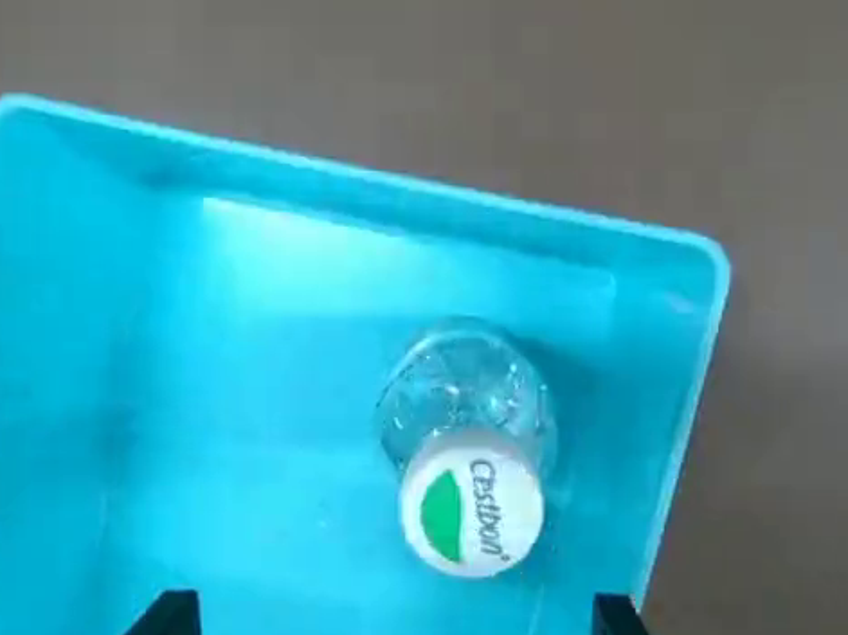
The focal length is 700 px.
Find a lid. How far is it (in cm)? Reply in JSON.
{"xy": [472, 491], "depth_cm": 14.8}
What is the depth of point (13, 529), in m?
0.275
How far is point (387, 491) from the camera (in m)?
0.337
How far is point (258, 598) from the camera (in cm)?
34.6
